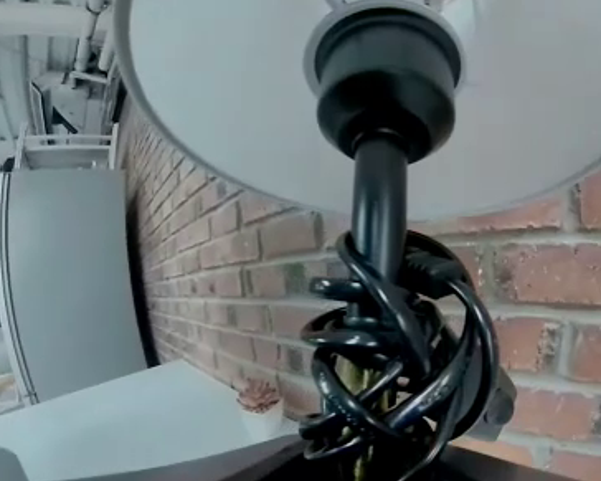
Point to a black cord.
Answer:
(388, 364)

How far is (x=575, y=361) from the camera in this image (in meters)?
0.102

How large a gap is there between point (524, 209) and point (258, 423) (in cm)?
40.6

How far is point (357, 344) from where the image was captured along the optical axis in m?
0.068

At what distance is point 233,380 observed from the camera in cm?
48.1

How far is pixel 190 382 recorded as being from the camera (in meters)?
0.548

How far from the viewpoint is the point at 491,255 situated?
0.165 m

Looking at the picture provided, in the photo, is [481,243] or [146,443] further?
[146,443]

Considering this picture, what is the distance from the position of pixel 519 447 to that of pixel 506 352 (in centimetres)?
9.7

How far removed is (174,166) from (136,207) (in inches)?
25.28

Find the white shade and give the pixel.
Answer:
[545,52]

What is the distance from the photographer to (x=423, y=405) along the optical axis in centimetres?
5.3

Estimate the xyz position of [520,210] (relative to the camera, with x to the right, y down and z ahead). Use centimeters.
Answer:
(16.4, -3.4, 15.0)

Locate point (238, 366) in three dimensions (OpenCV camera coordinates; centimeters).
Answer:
(-13.3, 24.4, 46.0)

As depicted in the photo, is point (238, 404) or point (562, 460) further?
point (238, 404)

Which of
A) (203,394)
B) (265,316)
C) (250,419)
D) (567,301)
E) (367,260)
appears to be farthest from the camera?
(203,394)

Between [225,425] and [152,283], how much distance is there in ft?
2.557

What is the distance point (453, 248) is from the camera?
189mm

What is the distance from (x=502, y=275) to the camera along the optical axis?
0.512 ft
